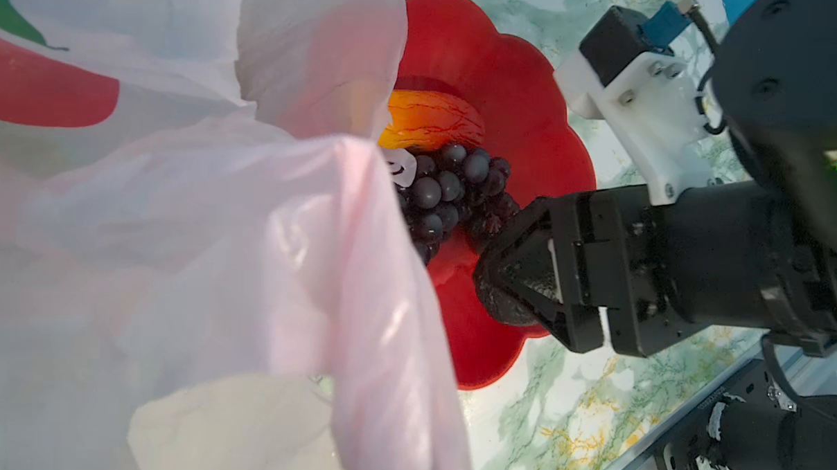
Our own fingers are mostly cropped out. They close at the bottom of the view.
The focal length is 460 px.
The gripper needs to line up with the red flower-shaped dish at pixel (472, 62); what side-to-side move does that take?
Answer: Right 5.0 centimetres
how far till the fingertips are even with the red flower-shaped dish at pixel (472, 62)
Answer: 30.9 centimetres
